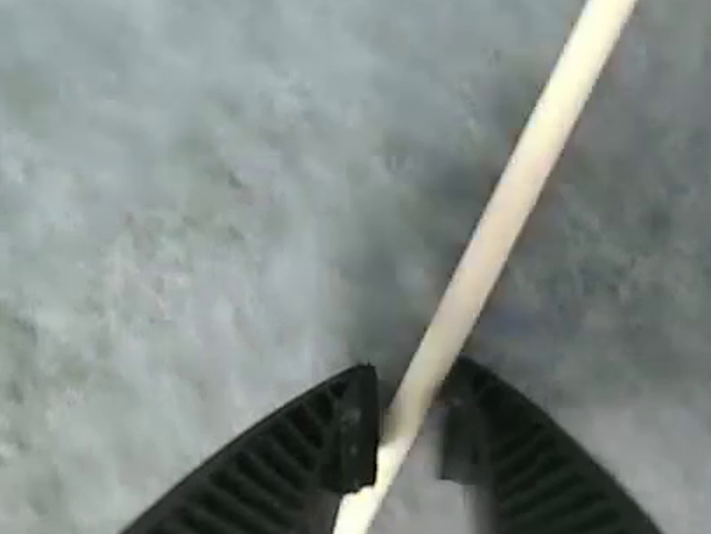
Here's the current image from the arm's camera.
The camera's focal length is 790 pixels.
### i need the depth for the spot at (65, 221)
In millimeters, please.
116 millimeters

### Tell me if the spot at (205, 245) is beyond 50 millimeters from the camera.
yes

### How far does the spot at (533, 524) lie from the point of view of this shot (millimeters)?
92 millimeters

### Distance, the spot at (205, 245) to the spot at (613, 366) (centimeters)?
6.1 centimeters

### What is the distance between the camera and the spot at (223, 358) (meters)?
0.119 meters

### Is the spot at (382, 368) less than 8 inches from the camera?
yes

